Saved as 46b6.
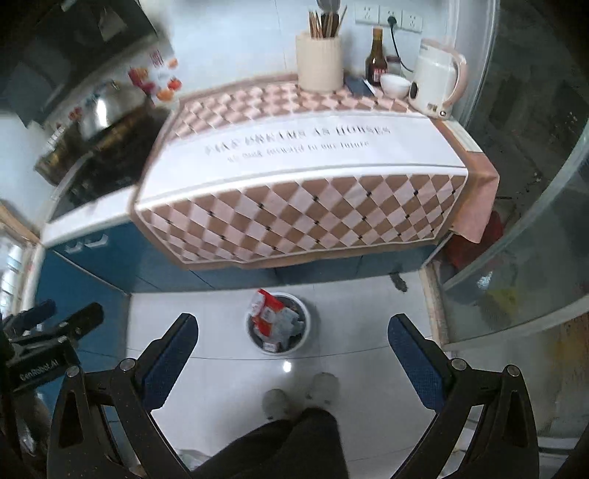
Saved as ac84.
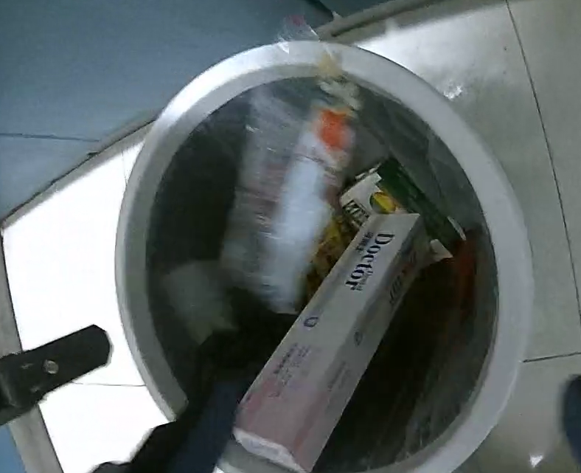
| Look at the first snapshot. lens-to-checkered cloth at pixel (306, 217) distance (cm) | 53.5 |
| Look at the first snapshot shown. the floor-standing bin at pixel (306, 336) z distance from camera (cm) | 79.2 |
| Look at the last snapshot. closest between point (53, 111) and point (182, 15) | point (182, 15) |
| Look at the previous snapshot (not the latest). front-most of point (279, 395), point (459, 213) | point (459, 213) |
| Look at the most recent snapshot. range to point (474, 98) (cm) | 34.1 |
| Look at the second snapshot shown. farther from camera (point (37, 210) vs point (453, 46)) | point (37, 210) |
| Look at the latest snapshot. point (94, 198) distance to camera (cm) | 62.4 |
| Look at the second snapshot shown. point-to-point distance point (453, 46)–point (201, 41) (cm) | 21.4 |
